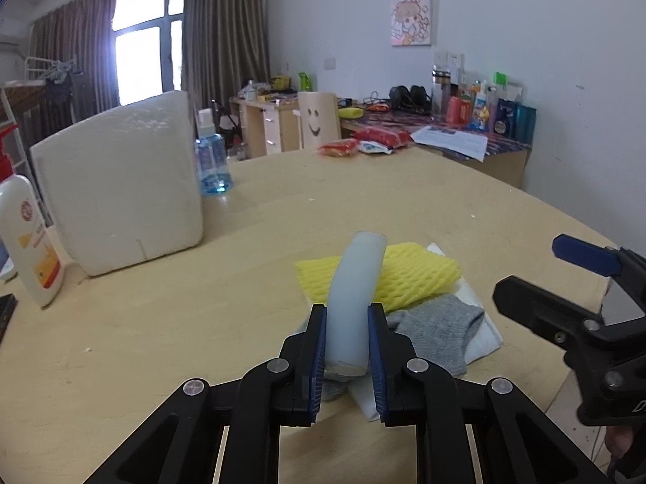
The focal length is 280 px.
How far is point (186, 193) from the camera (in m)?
0.236
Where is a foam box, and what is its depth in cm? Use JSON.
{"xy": [118, 183], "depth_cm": 18.9}
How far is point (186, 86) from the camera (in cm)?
257.2
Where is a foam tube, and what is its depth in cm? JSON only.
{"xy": [355, 287], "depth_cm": 12.4}
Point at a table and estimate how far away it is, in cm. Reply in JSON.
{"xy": [163, 318], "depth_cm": 18.3}
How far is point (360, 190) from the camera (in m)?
0.388
